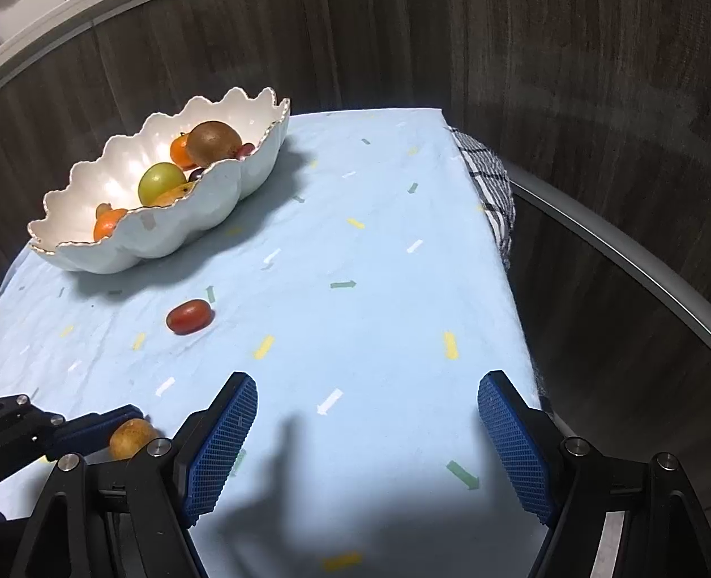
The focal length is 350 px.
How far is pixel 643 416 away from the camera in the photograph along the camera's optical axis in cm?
30.3

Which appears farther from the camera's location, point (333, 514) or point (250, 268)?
point (250, 268)

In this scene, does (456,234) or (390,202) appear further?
(390,202)

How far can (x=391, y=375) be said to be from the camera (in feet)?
0.515

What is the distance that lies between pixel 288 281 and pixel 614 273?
1.062 ft

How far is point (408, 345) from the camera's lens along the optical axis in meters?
0.166

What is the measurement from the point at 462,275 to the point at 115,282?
26.8 cm

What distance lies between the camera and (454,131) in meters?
0.343

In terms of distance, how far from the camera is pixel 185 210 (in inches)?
8.17

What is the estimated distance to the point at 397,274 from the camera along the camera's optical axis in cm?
20.0

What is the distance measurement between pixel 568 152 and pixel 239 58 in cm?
57.8

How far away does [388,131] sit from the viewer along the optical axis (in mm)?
350

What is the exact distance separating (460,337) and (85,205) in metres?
0.401

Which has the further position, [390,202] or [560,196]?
[560,196]

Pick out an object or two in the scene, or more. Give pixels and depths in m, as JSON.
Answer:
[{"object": "checked cloth", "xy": [492, 186], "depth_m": 0.261}]

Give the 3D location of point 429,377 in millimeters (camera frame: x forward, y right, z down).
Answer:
(152, 34, 40)

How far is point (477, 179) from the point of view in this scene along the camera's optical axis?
271 millimetres

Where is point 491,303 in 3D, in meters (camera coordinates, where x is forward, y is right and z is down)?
(0.172, 0.070, 0.008)
